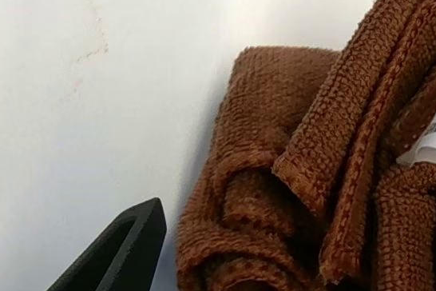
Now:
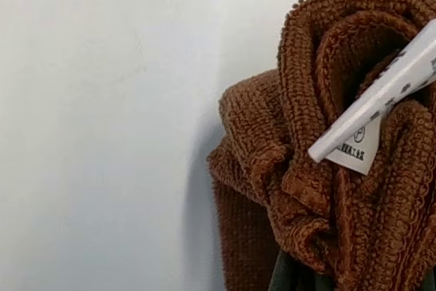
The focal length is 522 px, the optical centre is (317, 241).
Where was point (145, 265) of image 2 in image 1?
hidden
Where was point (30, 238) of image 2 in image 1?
out of view
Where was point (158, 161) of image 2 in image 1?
[125, 151]
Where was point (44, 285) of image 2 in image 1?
out of view
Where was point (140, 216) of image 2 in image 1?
[103, 213]
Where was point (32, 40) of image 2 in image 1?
out of view
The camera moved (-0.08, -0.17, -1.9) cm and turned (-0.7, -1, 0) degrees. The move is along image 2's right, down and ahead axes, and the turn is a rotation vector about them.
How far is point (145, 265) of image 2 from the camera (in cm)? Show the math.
Same point in image 1: hidden, so can't triangulate
Estimated depth ~ 15.5 cm
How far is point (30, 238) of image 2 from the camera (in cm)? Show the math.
Same point in image 1: out of view, so can't triangulate
Estimated depth ~ 14.4 cm
